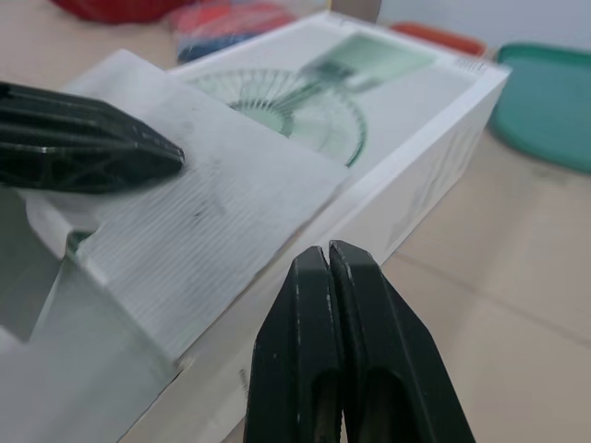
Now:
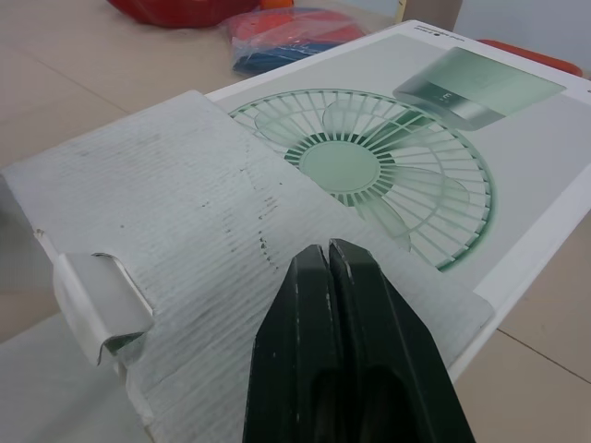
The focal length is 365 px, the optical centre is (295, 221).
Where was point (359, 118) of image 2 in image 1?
[270, 89]
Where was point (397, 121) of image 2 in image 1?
[300, 89]
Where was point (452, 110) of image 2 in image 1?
[345, 79]
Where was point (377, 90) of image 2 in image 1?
[287, 68]
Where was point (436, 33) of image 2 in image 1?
[342, 22]
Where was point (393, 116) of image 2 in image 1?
[297, 86]
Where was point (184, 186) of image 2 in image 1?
hidden
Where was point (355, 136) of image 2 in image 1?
[265, 102]
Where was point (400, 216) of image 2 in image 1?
hidden
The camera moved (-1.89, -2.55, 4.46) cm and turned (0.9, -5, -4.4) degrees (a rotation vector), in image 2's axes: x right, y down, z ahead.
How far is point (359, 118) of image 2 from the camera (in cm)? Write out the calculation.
Same point in image 1: (270, 89)
Lens distortion: small
With the camera's turn undone = (270, 89) rotated by (-0.9, 5, 4.4) degrees = (312, 95)
Shift in x = 312 − 359 = -47 px
Pixels from centre = 312 − 295 = 17 px
Depth = (focal length × move right − pixels from centre × move ahead) ÷ shift = (365 × (-1.89) − 17 × 4.46) ÷ (-47) = (-689.85 − 75.82) ÷ (-47) = -765.67 ÷ (-47) = 16.3 cm
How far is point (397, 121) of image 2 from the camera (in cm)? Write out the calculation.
Same point in image 1: (300, 89)
Lens distortion: small
With the camera's turn undone = (300, 89) rotated by (-0.9, 5, 4.4) degrees = (342, 97)
Shift in x = 342 − 397 = -55 px
Pixels from centre = 342 − 295 = 47 px
Depth = (focal length × move right − pixels from centre × move ahead) ÷ shift = (365 × (-1.89) − 47 × 4.46) ÷ (-55) = (-689.85 − 209.62) ÷ (-55) = -899.47 ÷ (-55) = 16.4 cm
